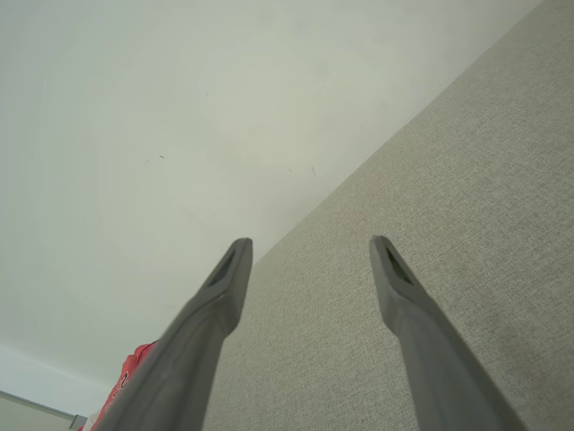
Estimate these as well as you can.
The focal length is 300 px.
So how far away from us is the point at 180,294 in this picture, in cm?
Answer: Looks like 82.0 centimeters.
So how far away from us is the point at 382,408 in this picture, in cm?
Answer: Looks like 17.7 centimeters.
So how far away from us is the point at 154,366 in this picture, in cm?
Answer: Looks like 6.5 centimeters.
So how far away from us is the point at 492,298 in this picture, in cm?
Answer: Looks like 15.9 centimeters.
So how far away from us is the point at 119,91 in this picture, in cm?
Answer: Looks like 55.5 centimeters.
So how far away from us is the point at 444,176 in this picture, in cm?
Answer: Looks like 24.7 centimeters.
